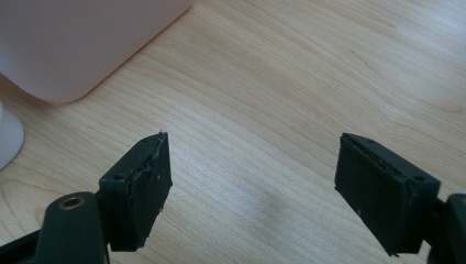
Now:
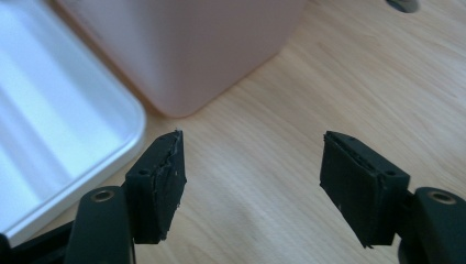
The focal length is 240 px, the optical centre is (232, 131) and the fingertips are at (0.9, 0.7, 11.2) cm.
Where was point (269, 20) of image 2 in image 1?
out of view
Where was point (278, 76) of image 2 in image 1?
[191, 35]
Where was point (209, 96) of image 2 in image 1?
[102, 73]
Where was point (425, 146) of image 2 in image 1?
[369, 84]
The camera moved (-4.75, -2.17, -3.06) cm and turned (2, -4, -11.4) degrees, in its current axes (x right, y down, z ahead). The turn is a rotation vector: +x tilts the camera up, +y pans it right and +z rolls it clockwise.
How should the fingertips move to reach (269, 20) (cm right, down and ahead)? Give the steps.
Same point in image 1: out of view, so can't triangulate
Estimated depth ≈ 17.7 cm
Right of the camera = (x − centre x) × depth ÷ focal length = (269 − 232) × 17.7 ÷ 240 = 2.7 cm
Down from the camera = (y − centre y) × depth ÷ focal length = (20 − 131) × 17.7 ÷ 240 = -8.2 cm
From the fingertips = (right, down, depth) − fingertips = (2.7, -8.2, 17.7) − (0.9, 0.7, 11.2) = (1.8, -8.9, 6.5) cm
Between the fingers? no
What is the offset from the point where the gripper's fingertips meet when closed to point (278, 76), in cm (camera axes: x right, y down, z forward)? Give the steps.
Same point in image 1: (191, 35)
Lens distortion: small
With the camera's turn undone = (191, 35) rotated by (-2, 4, 11.4) degrees = (227, 41)
Shift in x = 227 − 278 = -51 px
Pixels from centre = 227 − 232 = -5 px
Depth = (focal length × move right − pixels from centre × move ahead) ÷ shift = (240 × (-4.75) − (-5) × (-3.06)) ÷ (-51) = (-1140 − 15.3) ÷ (-51) = -1155.3 ÷ (-51) = 22.7 cm
Right of the camera = (x − centre x) × depth ÷ focal length = (278 − 232) × 22.7 ÷ 240 = 4.4 cm
Down from the camera = (y − centre y) × depth ÷ focal length = (76 − 131) × 22.7 ÷ 240 = -5.2 cm
From the fingertips = (right, down, depth) − fingertips = (4.4, -5.2, 22.7) − (0.9, 0.7, 11.2) = (3.5, -5.9, 11.5) cm
Between the fingers? no
